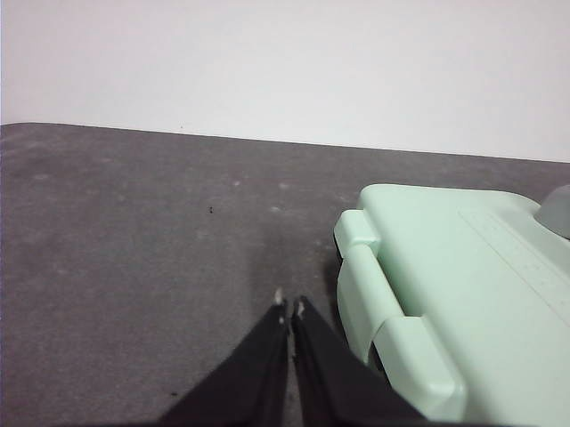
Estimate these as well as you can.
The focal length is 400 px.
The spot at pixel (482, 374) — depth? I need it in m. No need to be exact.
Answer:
Its depth is about 0.18 meters.
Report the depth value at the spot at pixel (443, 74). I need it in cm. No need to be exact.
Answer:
It's about 69 centimeters away.
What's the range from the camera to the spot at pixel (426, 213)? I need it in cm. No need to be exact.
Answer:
Roughly 31 centimeters from the viewpoint.
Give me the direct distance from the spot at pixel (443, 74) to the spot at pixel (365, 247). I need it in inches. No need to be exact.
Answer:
It's about 21 inches.
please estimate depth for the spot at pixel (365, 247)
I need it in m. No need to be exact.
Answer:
Looks like 0.28 meters.
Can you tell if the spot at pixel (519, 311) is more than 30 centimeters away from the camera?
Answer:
No
